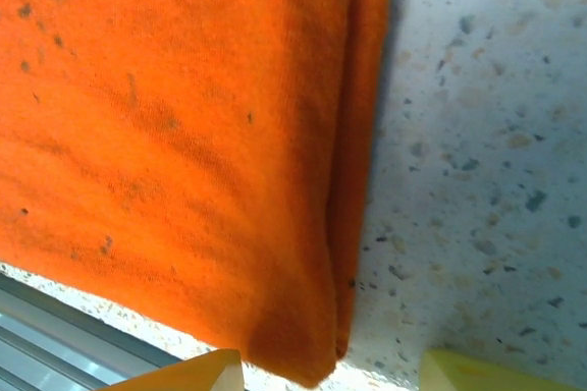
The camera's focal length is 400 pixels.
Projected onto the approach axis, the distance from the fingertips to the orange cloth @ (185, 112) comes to 2.7 centimeters.
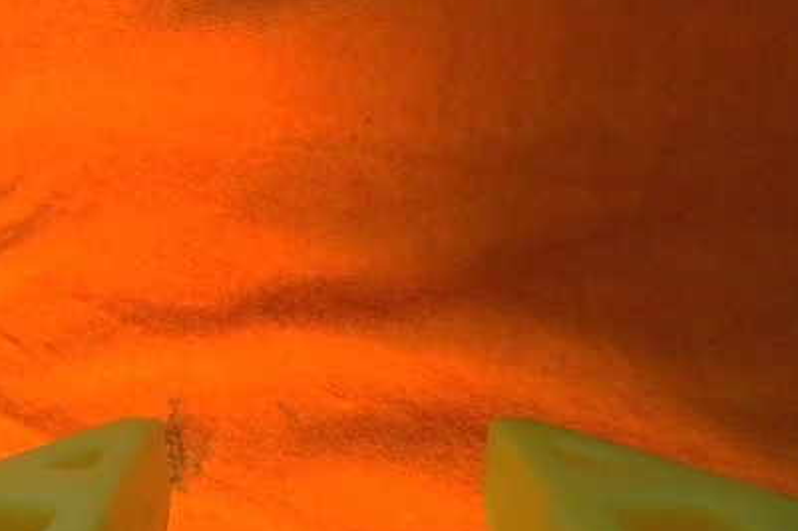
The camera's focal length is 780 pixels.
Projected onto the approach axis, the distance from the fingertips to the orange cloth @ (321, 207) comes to 4.5 centimeters.
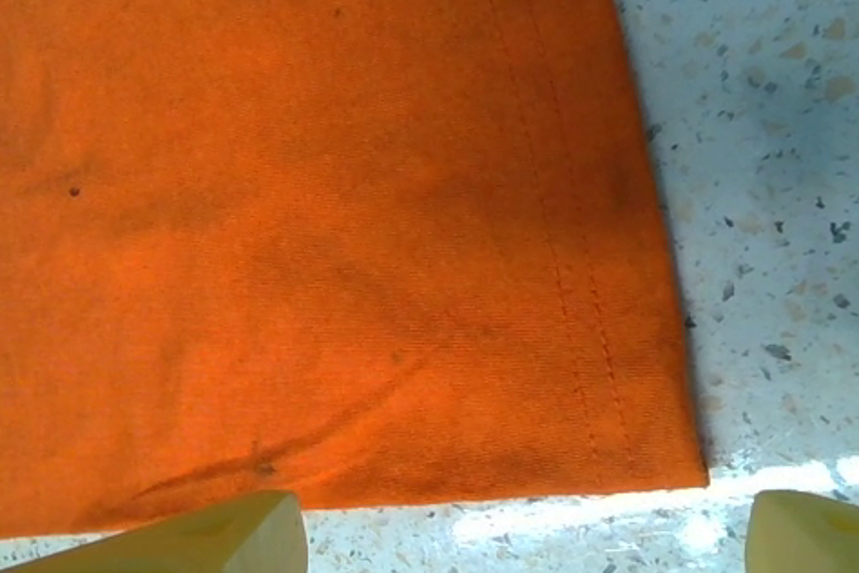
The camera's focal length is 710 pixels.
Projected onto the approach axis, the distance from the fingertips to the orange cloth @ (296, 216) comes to 7.5 centimeters.
